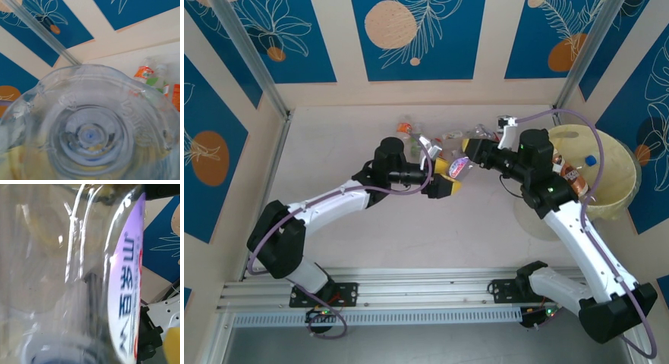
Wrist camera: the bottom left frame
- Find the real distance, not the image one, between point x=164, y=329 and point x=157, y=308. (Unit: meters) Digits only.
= 0.04
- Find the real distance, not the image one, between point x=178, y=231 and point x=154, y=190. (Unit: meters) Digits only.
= 0.52
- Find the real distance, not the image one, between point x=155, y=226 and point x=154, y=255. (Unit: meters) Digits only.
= 0.10
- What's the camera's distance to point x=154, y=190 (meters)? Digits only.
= 0.13
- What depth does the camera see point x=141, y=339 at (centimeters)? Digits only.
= 37
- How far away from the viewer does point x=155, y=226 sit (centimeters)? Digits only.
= 59
